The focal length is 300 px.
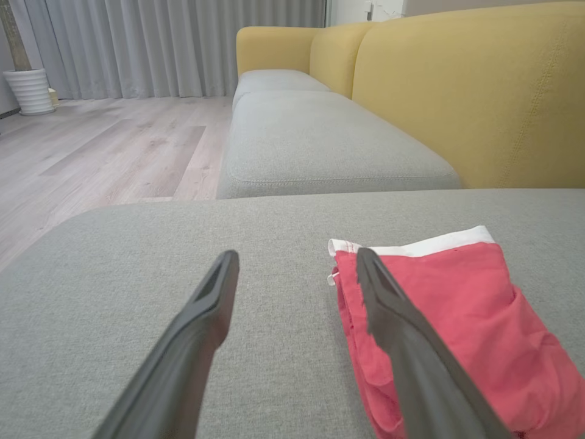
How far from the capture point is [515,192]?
503 mm

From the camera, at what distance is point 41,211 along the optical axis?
1.168 m

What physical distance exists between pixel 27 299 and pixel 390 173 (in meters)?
0.628

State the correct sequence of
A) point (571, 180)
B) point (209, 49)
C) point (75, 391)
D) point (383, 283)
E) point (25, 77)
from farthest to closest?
point (209, 49) > point (25, 77) > point (571, 180) > point (75, 391) > point (383, 283)

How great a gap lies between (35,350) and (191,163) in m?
1.521

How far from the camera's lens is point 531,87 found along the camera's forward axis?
567 mm

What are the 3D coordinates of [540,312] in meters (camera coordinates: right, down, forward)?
(0.223, 0.084, 0.255)

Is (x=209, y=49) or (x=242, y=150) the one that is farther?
(x=209, y=49)

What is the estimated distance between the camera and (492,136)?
0.653 m

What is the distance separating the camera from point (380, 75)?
1217 mm

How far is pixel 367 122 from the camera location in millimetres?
939

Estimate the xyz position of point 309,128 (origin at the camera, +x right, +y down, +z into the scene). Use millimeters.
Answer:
(48, -250, 837)

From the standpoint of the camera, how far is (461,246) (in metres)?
0.257

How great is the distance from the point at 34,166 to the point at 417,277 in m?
2.036

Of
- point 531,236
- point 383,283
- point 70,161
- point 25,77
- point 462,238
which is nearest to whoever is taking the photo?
point 383,283

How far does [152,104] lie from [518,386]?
3.559 m

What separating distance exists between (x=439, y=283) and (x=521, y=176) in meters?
0.575

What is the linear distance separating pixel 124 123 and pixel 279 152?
224.1 centimetres

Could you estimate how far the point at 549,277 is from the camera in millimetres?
292

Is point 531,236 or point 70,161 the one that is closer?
point 531,236

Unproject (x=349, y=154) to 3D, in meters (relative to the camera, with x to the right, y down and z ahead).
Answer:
(0.131, -0.149, 0.693)

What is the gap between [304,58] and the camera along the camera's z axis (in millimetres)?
2627

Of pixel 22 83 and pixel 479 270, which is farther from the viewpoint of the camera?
pixel 22 83
